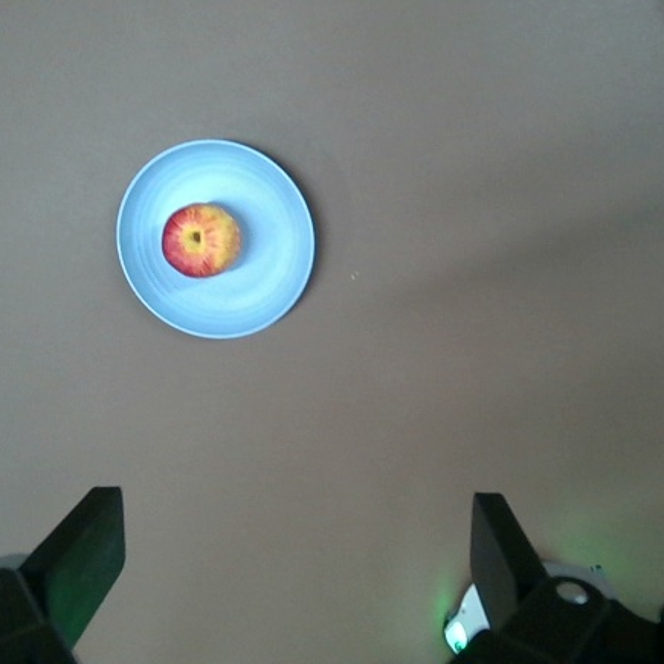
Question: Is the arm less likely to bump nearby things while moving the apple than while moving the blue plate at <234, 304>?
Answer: Yes.

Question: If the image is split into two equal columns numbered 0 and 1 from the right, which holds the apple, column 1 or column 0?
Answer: Column 1.

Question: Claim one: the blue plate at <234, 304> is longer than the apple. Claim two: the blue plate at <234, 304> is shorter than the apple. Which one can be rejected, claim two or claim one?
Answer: Claim two.

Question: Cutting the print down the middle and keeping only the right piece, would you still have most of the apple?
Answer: No.

